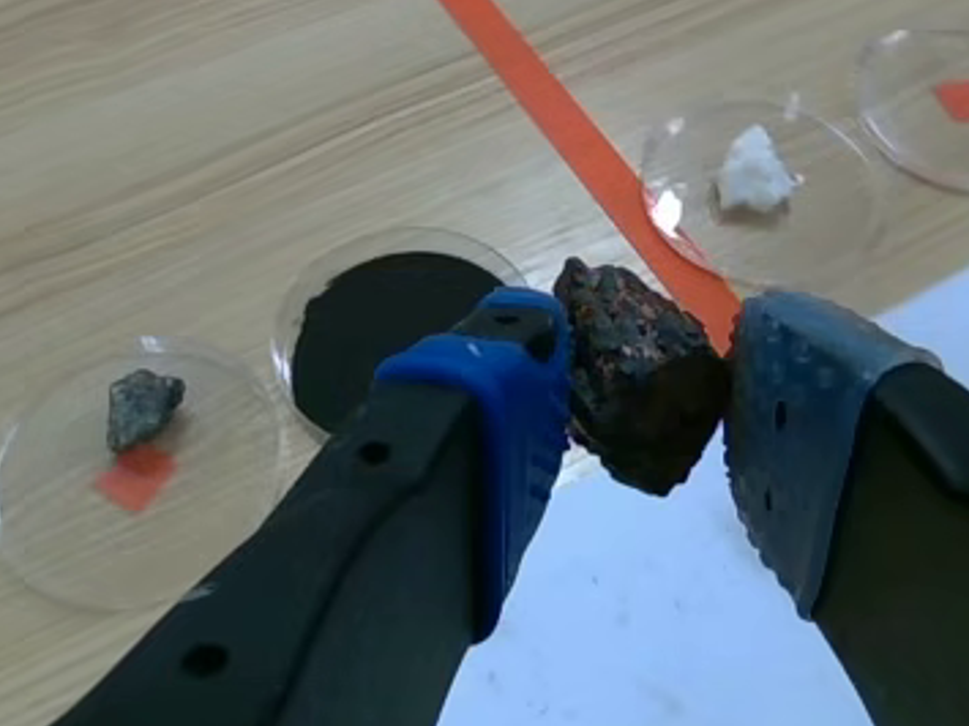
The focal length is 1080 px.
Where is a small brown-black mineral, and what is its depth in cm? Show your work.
Location: (648, 369)
Edge pixels: (576, 439), (673, 304)
Apparent size = sqrt((673 - 576)^2 + (439 - 304)^2) = 166 px
Physical size: about 2.4 cm
Distance from the camera = focal length * physical size / apparent size = 1080 * 2.4 / 166 = 15.6 cm
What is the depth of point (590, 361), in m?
0.150
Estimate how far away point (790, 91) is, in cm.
43.9
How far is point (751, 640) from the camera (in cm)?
31.4
